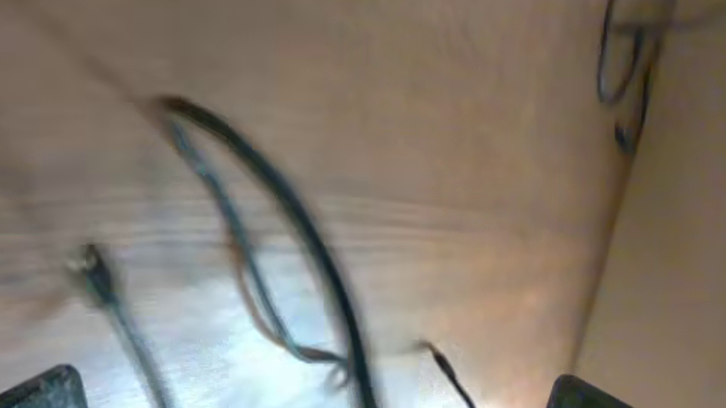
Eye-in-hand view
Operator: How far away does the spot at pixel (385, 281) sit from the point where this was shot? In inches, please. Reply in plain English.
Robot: Close to 14.9 inches.
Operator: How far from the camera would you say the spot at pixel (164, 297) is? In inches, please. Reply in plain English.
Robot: Roughly 9.1 inches.
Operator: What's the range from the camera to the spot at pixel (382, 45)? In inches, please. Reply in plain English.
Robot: About 12.6 inches.
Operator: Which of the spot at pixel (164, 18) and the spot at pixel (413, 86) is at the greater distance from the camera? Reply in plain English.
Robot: I think the spot at pixel (413, 86).
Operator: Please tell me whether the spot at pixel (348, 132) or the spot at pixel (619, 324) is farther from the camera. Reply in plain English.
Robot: The spot at pixel (619, 324) is the more distant one.
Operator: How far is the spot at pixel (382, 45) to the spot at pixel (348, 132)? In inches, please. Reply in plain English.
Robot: The distance is about 2.4 inches.
